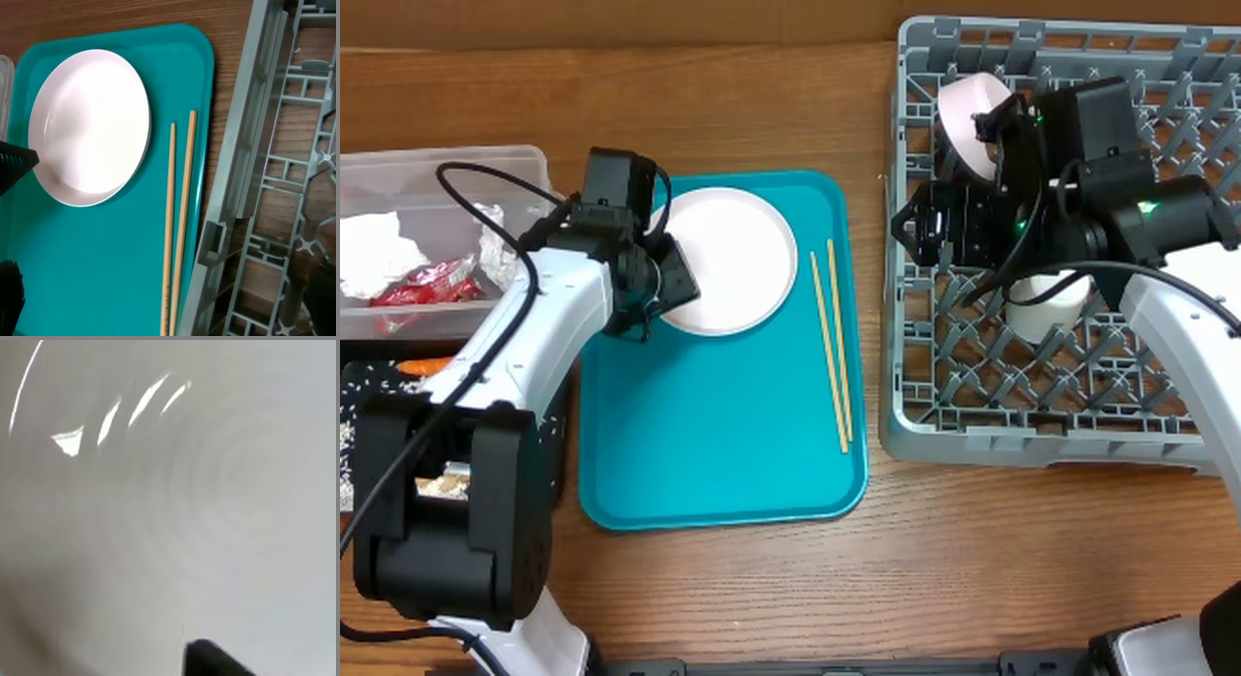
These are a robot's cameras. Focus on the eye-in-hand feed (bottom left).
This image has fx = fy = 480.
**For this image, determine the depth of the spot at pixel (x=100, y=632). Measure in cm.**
About 14.1 cm.

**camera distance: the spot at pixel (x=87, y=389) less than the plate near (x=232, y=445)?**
yes

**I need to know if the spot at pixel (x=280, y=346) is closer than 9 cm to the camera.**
no

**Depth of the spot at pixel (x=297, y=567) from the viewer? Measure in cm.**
Maybe 16.5 cm.

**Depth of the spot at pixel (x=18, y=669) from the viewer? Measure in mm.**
Maybe 121 mm.

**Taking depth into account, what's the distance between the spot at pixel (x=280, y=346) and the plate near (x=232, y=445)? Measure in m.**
I'd say 0.032 m.

